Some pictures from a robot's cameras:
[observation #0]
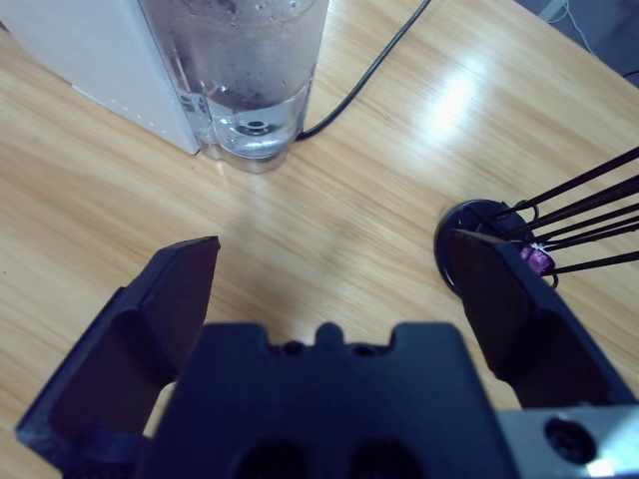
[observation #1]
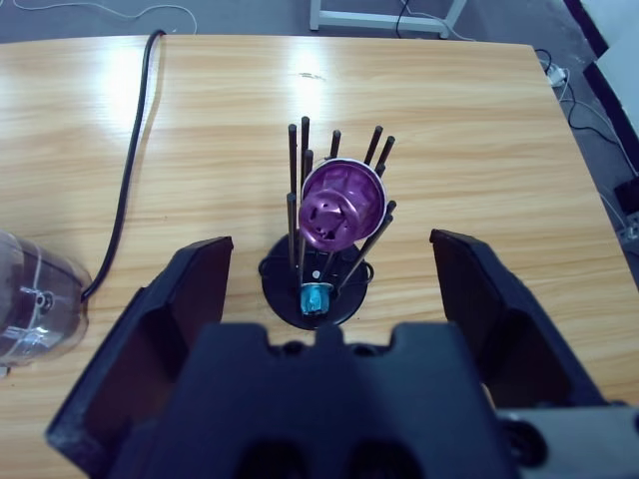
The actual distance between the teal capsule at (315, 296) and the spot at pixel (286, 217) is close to 13.0 centimetres.
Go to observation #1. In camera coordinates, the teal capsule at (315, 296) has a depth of 23.6 centimetres.
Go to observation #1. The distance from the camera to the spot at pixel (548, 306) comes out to 33.7 centimetres.
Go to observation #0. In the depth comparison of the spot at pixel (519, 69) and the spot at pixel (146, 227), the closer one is the spot at pixel (146, 227).
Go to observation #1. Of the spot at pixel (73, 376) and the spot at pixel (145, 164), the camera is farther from the spot at pixel (145, 164).
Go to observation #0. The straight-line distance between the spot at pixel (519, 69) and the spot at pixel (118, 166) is 45.3 centimetres.
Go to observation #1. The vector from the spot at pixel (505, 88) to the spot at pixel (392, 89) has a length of 17.9 centimetres.
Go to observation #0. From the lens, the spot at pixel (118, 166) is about 24.7 centimetres away.
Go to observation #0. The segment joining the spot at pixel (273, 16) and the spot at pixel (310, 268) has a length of 17.5 centimetres.
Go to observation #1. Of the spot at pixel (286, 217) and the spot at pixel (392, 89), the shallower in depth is the spot at pixel (286, 217).
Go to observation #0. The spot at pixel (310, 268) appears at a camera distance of 25.8 centimetres.
